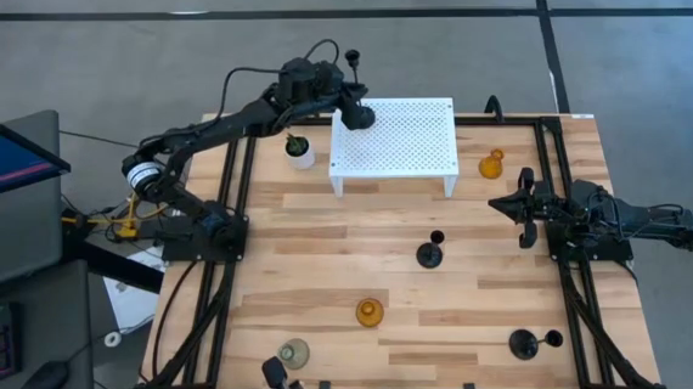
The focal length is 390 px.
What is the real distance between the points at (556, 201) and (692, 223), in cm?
29.4
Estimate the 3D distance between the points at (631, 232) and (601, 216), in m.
0.130
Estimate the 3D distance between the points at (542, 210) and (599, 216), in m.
0.127
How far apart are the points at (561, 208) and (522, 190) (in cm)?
9.1
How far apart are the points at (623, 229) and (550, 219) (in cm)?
19.3
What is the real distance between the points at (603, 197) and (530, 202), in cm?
16.4
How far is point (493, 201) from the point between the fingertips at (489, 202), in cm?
1.0
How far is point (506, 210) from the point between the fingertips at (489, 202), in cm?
4.3
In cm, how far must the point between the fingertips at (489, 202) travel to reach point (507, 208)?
4.3
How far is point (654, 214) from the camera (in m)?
0.851
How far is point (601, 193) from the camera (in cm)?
78.6
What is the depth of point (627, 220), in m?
0.840
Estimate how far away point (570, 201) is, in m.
0.807
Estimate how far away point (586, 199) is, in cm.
78.1
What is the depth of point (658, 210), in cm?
85.4
